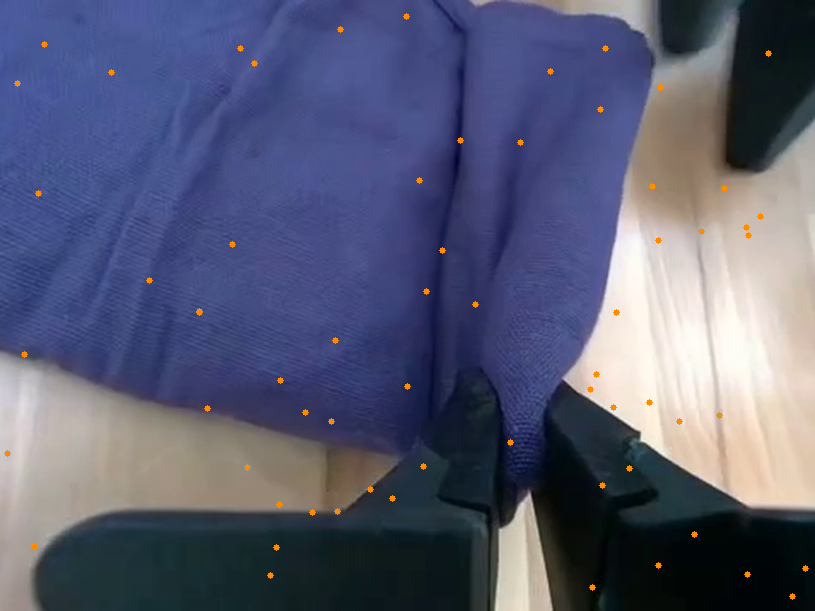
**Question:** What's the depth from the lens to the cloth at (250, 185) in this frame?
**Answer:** 11.7 cm

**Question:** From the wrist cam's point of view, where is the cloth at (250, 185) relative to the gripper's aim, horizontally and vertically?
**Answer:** left 5.4 cm, then up 4.0 cm

